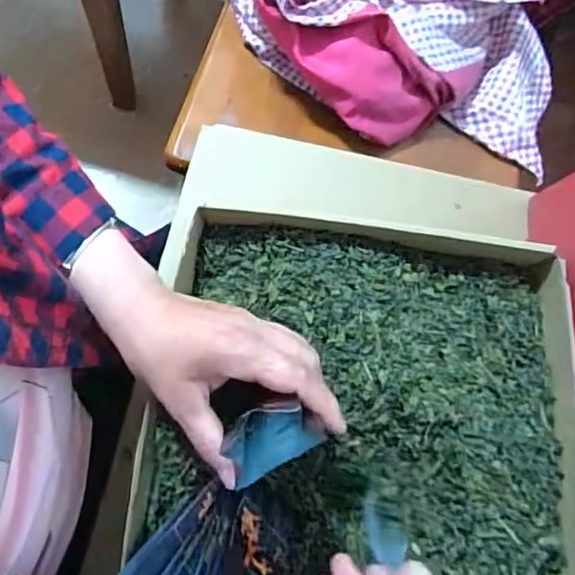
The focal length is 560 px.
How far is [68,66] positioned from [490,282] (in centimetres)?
102.0

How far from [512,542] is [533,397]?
0.096 metres

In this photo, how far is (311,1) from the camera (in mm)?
587

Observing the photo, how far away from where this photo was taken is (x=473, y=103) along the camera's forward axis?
70.4cm

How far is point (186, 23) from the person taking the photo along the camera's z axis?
122.3cm

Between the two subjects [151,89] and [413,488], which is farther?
[151,89]

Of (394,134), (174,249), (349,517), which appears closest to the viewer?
(349,517)

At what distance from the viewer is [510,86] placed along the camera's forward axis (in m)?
0.696

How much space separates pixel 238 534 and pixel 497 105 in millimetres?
562

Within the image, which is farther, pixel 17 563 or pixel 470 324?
pixel 470 324

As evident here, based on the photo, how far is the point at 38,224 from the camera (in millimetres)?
345

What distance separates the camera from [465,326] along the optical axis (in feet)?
1.460

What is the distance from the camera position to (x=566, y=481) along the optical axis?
42.9 cm

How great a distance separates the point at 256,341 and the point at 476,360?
0.172m

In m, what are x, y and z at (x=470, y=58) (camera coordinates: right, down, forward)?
(0.217, -0.275, 0.664)

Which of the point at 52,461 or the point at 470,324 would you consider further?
the point at 470,324

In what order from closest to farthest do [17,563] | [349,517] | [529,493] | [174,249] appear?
[17,563] < [529,493] < [349,517] < [174,249]

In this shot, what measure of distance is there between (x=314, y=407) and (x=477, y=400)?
127mm

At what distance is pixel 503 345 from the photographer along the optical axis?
0.448 m

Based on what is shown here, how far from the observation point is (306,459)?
1.475ft

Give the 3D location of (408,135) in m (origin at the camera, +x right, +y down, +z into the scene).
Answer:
(0.143, -0.185, 0.673)

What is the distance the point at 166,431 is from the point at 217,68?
46.6cm

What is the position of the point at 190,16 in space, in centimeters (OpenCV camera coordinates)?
(-22.4, -63.5, 121.2)
